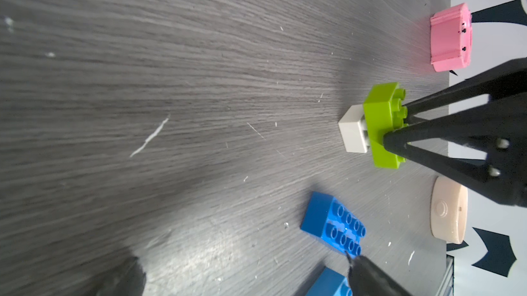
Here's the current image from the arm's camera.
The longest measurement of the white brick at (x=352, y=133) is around 0.04 metres.
